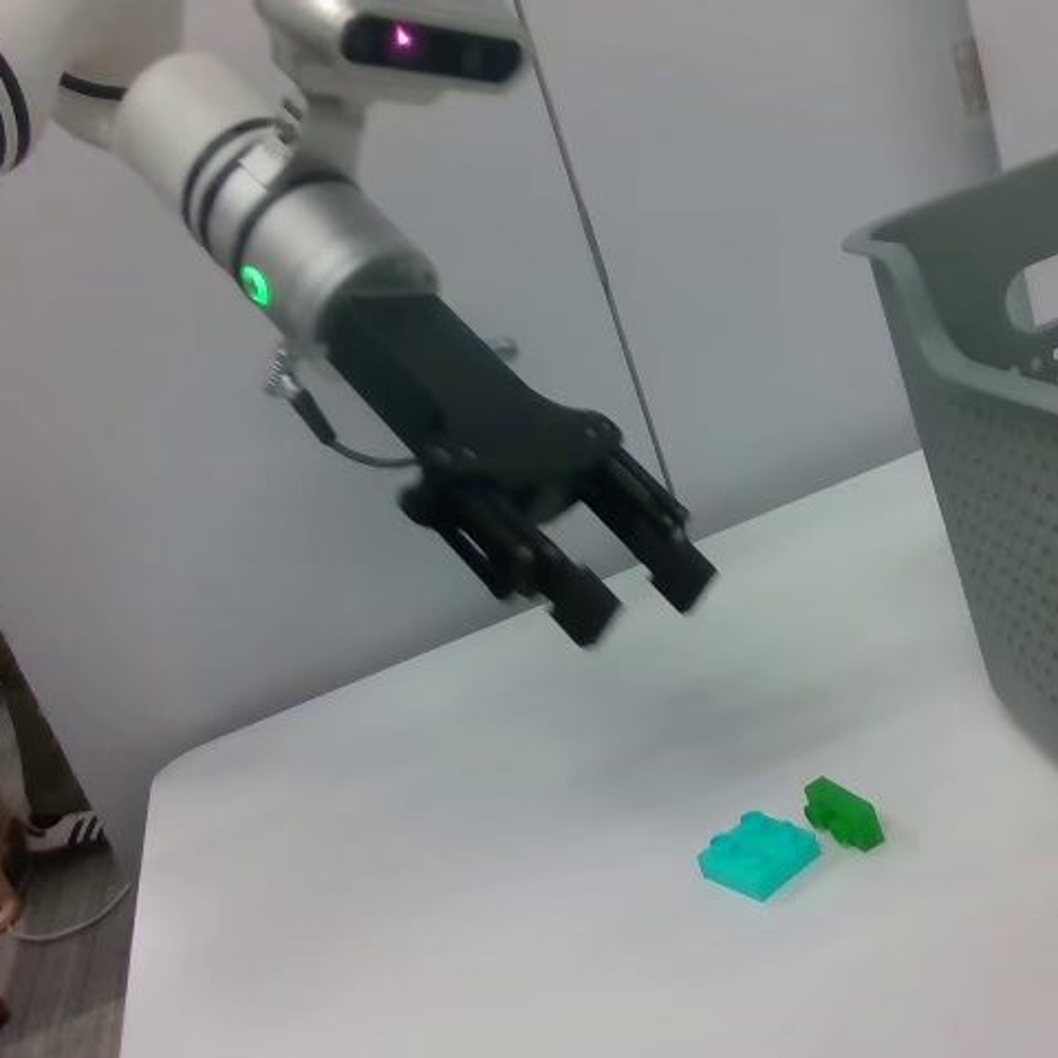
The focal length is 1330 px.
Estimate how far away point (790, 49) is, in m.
0.812
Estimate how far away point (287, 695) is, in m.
0.844
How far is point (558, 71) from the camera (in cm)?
78.7
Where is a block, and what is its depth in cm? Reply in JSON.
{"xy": [765, 849], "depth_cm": 48.8}
